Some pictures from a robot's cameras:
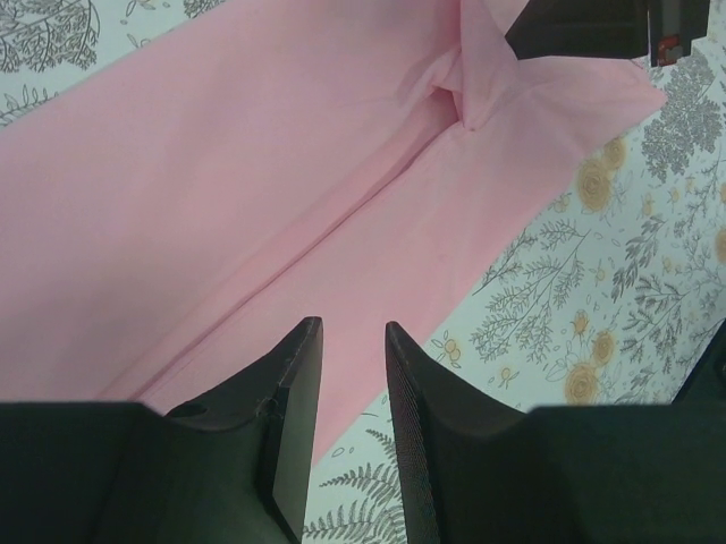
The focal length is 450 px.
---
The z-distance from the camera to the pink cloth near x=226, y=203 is 24.2cm.
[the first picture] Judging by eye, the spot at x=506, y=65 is 32.8cm from the camera.
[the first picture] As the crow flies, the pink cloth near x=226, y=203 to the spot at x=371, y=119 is 10.7cm.
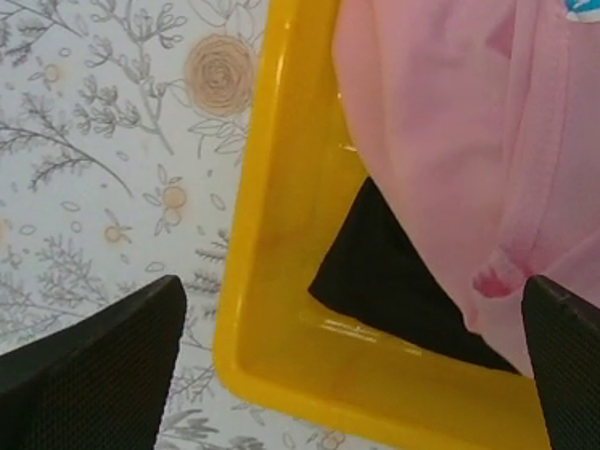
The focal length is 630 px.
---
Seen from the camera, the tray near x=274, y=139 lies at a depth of 23.7cm.
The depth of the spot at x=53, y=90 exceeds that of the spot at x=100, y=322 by 22.3cm.
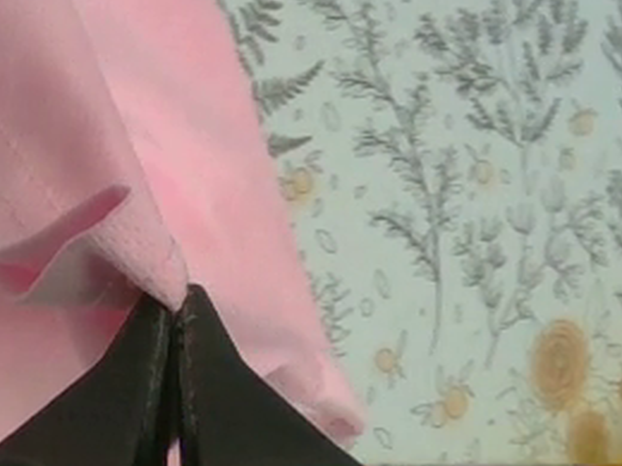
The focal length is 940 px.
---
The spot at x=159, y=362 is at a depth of 11.0cm.
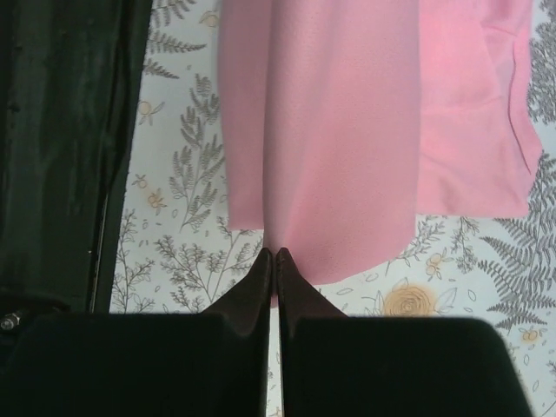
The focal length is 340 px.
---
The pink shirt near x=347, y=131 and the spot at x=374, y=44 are 5.5cm apart.
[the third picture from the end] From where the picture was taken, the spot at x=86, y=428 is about 10.1cm away.
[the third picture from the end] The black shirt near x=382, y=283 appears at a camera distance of 27.1cm.
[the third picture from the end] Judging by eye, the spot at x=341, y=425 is 24.5cm from the camera.
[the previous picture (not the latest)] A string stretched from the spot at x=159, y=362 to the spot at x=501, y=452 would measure 32.1cm.
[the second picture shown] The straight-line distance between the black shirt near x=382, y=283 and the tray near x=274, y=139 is 8.0cm.
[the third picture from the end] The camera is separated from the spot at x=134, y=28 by 31.8cm.
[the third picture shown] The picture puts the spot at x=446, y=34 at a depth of 38.0cm.
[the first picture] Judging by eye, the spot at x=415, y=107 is 29.5cm from the camera.
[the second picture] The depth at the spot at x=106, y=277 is 34.5cm.
